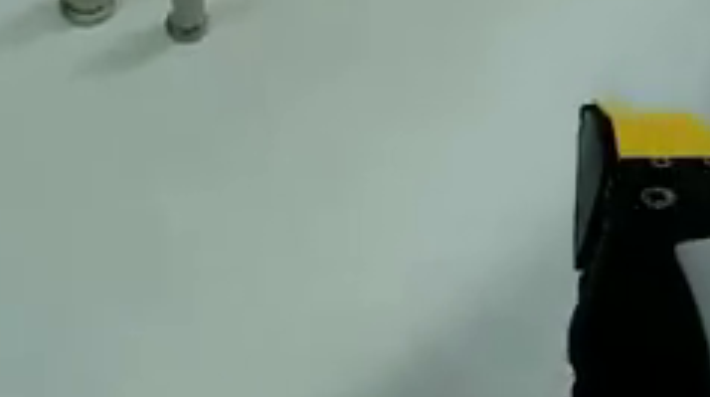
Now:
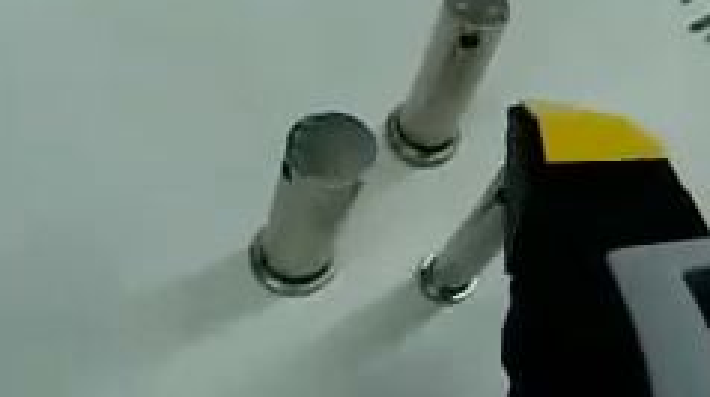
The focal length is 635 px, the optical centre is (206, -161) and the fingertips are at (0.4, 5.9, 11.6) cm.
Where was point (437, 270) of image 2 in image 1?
[172, 14]
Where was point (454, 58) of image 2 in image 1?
out of view
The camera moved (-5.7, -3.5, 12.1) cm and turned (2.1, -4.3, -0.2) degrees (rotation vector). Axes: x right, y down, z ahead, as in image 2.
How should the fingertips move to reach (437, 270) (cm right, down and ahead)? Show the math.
Match in image 1: (172, 14)
Lens distortion: too large to triangulate
Depth by eye ≈ 13.6 cm
Right of the camera ≈ 6.3 cm
Down from the camera ≈ 11.8 cm
From the fingertips = (right, down, depth) - fingertips = (6.3, 11.8, 13.6) - (0.4, 5.9, 11.6) = (5.9, 5.9, 2.0) cm
Between the fingers? no
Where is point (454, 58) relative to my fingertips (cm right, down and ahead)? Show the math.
Match in image 1: out of view, so can't triangulate
Depth by eye ≈ 15.8 cm
Right of the camera ≈ 6.8 cm
Down from the camera ≈ 6.0 cm
From the fingertips = (right, down, depth) - fingertips = (6.8, 6.0, 15.8) - (0.4, 5.9, 11.6) = (6.4, 0.1, 4.2) cm
Between the fingers? no
